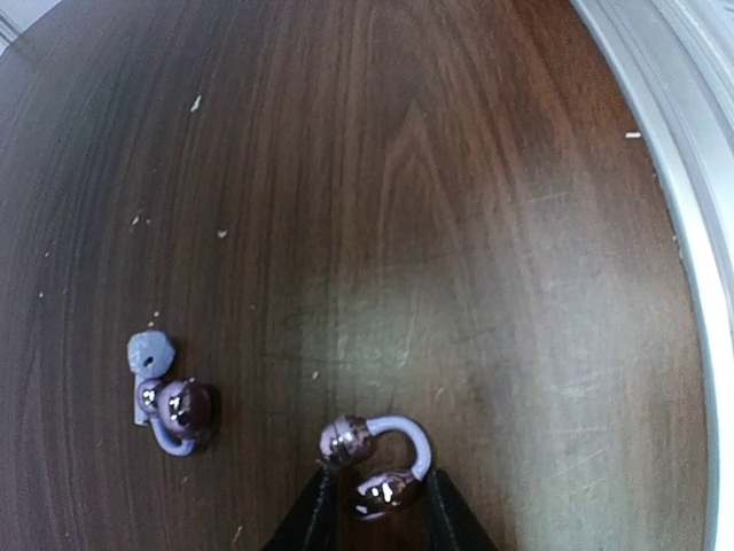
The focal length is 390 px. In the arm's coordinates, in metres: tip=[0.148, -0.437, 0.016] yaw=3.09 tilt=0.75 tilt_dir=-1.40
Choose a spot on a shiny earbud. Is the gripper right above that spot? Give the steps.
Shiny earbud: at (348, 442)
Where the gripper would land: (381, 487)
Offset right in the picture ≈ -0.010 m
Offset up in the picture ≈ 0.013 m
Picture right, in the arm's axes = (cos(yaw), sin(yaw)) = (cos(3.09), sin(3.09)) = (-0.999, 0.052)
Picture up, in the arm's axes = (-sin(yaw), cos(yaw)) = (-0.052, -0.999)
Move = offset right · picture right + offset up · picture up = -0.010 · (-0.999, 0.052) + 0.013 · (-0.052, -0.999) = (0.009, -0.014) m
Goal = tip + move = (0.148, -0.437) + (0.009, -0.014) = (0.157, -0.451) m
Length of the move = √(0.009² + (-0.014)²) = 0.017 m
Lined up (within 0.02 m)? 0.017 < 0.02, so yes
